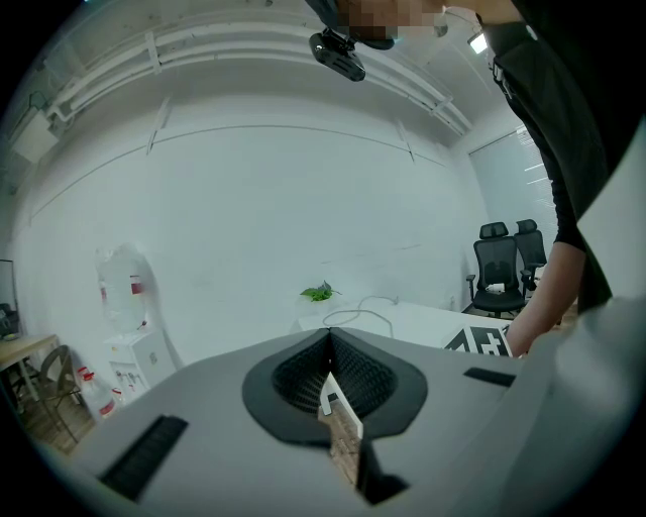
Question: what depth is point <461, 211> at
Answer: Maybe 178.5 centimeters.

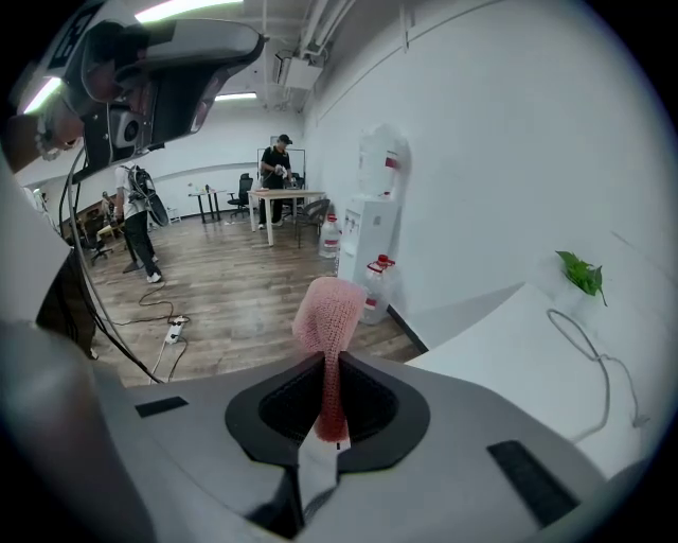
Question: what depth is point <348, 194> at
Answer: Maybe 176.7 centimeters.

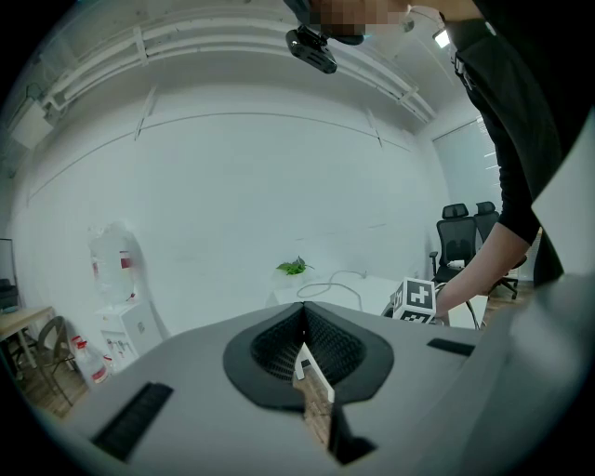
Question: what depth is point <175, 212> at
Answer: Maybe 70.8 centimeters.

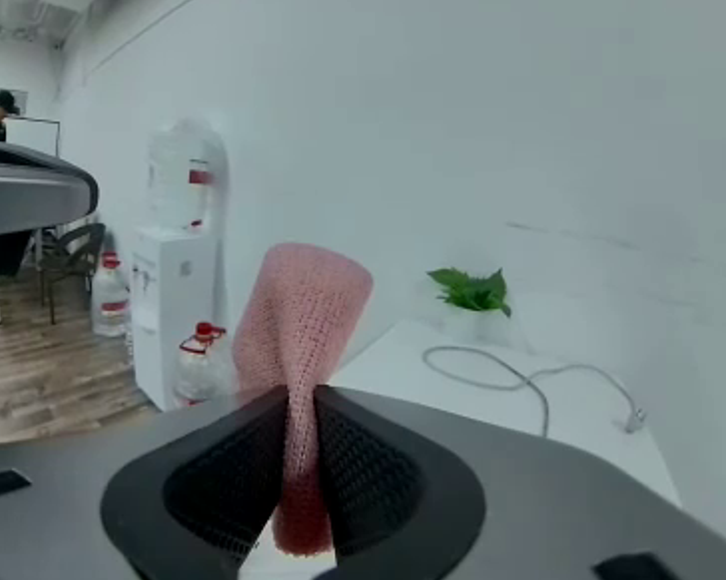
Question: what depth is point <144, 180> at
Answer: Maybe 145.6 centimeters.

